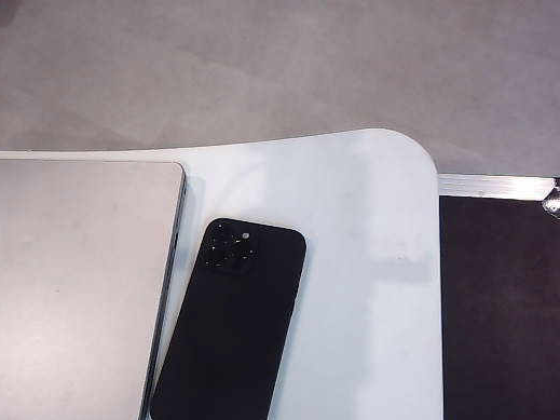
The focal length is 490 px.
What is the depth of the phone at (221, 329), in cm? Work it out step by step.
Real span: about 8.0 cm
Edges: (177, 319), (284, 345)
Span in pixels = sqrt((284 - 177)^2 + (345 - 319)^2) = 110 px
Distance from the camera = focal length * real span / span in pixels = 490 * 8.0 / 110 = 35.6 cm
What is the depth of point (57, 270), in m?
0.386
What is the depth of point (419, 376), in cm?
32.9
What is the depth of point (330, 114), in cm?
123.4
